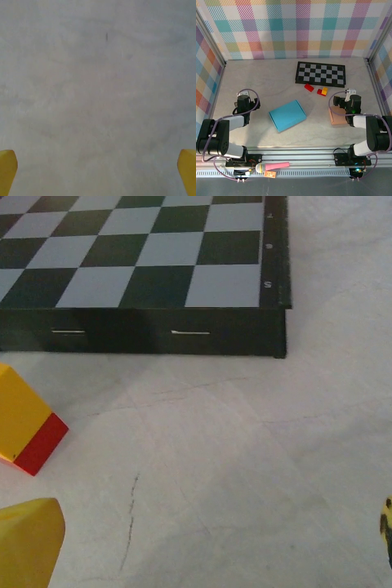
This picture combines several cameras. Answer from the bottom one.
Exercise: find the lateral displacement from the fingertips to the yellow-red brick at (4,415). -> 99 millimetres to the left
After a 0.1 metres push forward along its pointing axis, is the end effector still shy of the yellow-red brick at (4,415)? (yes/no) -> No
